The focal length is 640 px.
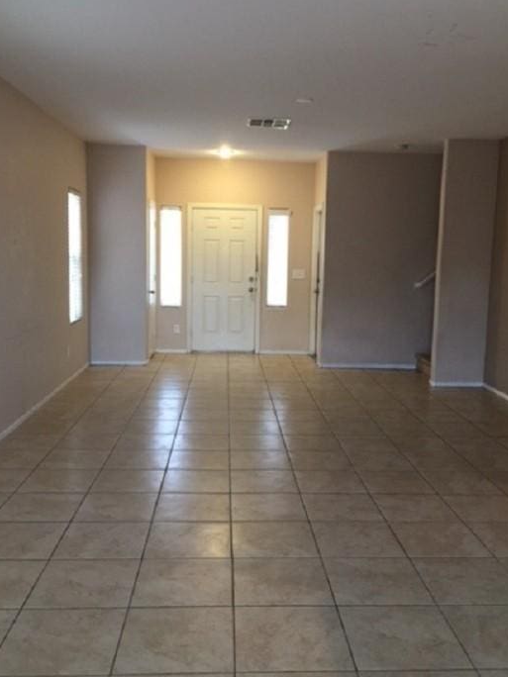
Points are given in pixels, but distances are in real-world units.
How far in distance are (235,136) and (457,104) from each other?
2289 mm

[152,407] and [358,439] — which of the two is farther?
[152,407]

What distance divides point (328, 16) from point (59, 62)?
181 centimetres

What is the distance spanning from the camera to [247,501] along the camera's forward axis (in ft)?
11.3

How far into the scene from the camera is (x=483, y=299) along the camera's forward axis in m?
6.53

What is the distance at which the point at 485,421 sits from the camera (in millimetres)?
5251

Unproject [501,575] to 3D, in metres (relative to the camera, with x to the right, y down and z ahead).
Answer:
(1.06, 1.01, 2.69)

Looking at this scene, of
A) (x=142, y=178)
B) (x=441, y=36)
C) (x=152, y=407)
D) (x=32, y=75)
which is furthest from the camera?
(x=142, y=178)

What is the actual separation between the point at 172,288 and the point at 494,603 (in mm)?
6455

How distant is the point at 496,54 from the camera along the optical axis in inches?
142

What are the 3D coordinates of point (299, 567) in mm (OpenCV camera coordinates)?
(196, 986, 2722)

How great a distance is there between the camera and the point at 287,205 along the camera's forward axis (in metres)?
8.21

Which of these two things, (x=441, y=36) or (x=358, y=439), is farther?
(x=358, y=439)

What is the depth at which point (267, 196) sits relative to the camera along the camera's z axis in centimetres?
818

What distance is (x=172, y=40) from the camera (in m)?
3.48

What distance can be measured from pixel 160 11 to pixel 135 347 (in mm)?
4748

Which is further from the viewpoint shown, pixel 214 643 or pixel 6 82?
pixel 6 82

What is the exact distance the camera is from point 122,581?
2.58 m

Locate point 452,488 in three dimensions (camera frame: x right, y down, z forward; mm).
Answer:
(1160, 879, 3703)

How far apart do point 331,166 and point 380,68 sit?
3313mm

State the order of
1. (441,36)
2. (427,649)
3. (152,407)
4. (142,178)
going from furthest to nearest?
(142,178)
(152,407)
(441,36)
(427,649)

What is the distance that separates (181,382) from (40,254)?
1.98 metres

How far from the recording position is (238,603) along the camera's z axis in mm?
2442
